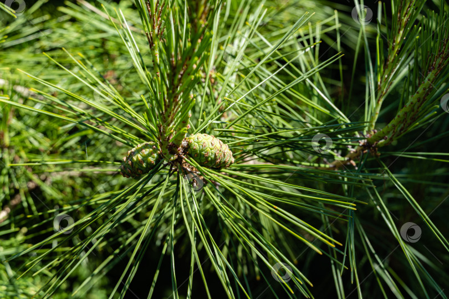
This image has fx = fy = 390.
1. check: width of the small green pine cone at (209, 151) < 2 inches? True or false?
True
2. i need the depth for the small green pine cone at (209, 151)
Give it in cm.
27.3 centimetres
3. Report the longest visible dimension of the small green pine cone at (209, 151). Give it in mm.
38 millimetres
